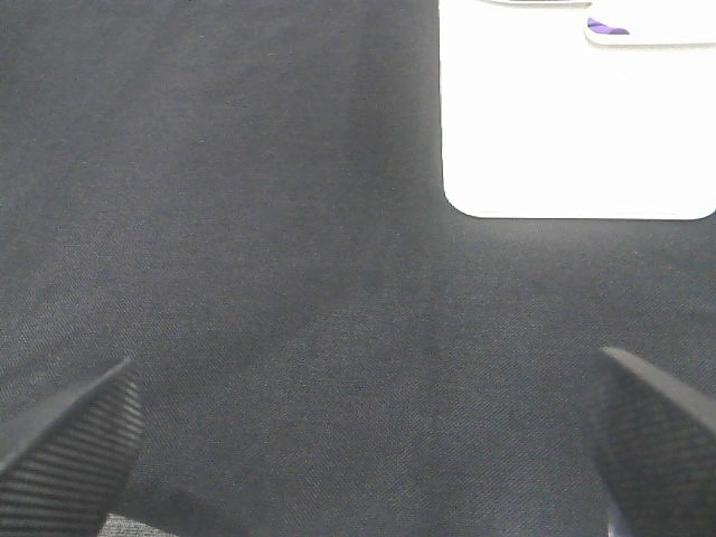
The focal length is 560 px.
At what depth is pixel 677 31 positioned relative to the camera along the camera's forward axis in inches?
12.10

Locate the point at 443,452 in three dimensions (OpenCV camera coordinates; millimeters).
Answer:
(52, 124, 343)

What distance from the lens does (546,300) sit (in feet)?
1.319

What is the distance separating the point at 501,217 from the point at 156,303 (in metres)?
0.276

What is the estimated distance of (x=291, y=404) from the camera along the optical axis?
0.369 meters

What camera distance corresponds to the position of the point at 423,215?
1.500ft

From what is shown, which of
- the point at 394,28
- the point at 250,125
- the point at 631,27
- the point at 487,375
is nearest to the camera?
the point at 631,27

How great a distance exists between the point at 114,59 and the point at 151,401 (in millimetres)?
413

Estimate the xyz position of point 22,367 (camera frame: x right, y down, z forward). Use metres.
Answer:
(-0.237, 0.084, 0.400)

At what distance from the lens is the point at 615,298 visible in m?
0.400

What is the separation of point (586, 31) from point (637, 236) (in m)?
0.184

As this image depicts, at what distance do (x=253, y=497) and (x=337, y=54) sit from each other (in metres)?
0.442

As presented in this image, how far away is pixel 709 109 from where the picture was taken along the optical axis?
1.145 ft

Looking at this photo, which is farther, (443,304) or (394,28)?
(394,28)

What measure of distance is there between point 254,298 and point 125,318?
3.76 inches

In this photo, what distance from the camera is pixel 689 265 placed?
413mm

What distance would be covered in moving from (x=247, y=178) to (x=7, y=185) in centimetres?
22.1

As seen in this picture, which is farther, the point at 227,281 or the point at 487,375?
the point at 227,281

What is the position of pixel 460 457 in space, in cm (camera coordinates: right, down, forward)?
(6.2, 12.6, 34.1)

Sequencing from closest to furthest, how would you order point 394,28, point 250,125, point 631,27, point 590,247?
point 631,27 < point 590,247 < point 250,125 < point 394,28

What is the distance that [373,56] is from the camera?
1.934 feet

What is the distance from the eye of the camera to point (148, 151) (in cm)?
52.6

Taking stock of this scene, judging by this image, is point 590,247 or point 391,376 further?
point 590,247
